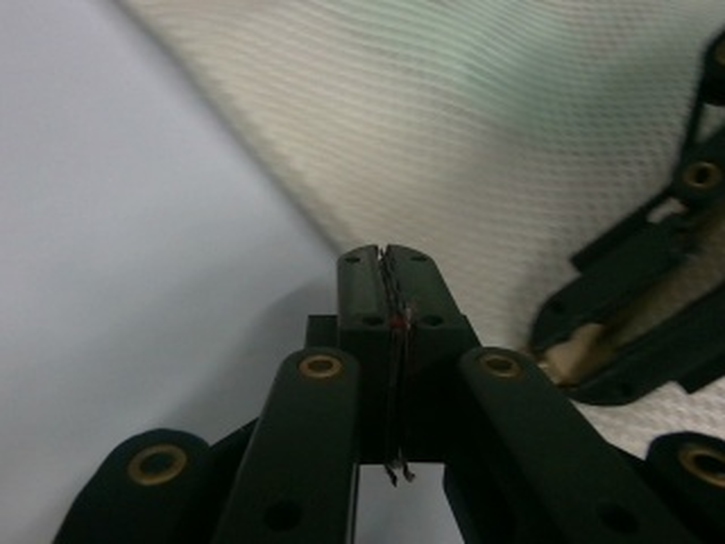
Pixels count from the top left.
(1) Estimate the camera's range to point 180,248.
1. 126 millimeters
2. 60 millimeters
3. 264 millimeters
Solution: 1.
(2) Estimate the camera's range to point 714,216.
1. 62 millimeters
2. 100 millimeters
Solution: 2.
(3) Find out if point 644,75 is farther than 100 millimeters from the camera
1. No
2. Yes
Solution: 2.
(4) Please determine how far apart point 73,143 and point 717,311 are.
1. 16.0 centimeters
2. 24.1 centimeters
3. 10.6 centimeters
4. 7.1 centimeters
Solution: 1.
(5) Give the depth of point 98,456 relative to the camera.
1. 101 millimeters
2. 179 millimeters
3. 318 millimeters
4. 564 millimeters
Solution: 1.
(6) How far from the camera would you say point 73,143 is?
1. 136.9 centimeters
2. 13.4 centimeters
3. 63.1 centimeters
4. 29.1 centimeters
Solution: 2.
